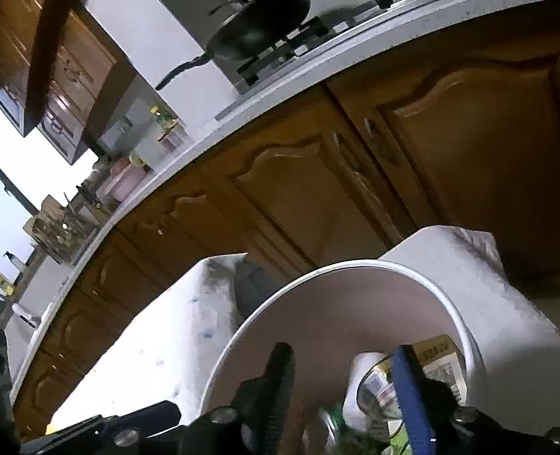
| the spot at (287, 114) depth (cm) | 63 |
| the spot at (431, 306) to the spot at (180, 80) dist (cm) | 115 |
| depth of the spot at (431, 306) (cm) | 18 |
